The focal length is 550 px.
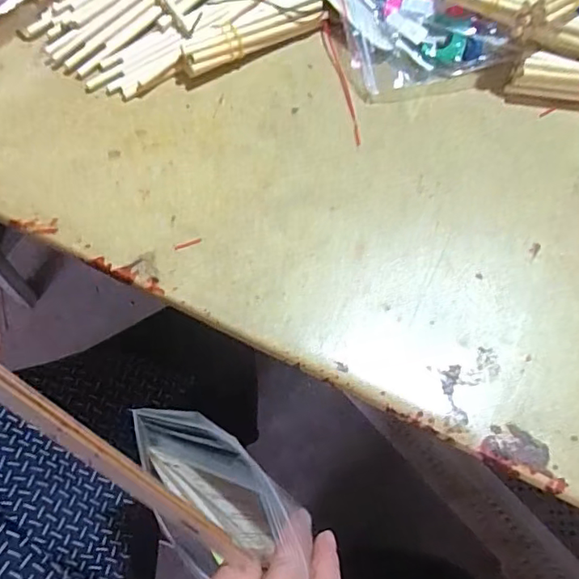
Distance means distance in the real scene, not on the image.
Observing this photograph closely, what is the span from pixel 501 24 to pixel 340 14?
0.328ft

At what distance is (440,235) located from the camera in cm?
32.4

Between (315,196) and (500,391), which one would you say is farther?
(315,196)

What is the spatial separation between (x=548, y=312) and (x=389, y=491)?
69.9 centimetres

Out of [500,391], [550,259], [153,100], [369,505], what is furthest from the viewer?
[369,505]

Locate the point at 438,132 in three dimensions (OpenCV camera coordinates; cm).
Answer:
(9.1, -9.5, 35.6)

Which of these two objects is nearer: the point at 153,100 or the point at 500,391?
the point at 500,391

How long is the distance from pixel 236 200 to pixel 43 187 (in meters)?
0.112

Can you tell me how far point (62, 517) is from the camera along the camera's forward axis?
38.9 centimetres

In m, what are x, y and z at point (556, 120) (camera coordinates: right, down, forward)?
(0.167, -0.104, 0.365)

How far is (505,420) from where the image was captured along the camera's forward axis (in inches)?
10.80

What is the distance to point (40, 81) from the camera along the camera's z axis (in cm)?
36.3

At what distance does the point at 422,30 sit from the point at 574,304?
0.197m

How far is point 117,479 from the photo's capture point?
247mm

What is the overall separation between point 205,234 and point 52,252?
80.1cm

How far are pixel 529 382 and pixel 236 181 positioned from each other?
0.196 m

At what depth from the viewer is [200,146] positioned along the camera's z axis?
0.346 m

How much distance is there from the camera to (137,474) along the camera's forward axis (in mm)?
245

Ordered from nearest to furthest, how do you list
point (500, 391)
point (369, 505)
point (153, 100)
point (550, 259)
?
point (500, 391) → point (550, 259) → point (153, 100) → point (369, 505)

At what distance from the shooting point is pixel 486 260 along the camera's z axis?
1.043ft

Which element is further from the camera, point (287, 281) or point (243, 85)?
point (243, 85)

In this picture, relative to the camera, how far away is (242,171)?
0.337m

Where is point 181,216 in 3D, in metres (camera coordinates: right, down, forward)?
(-0.062, -0.041, 0.320)
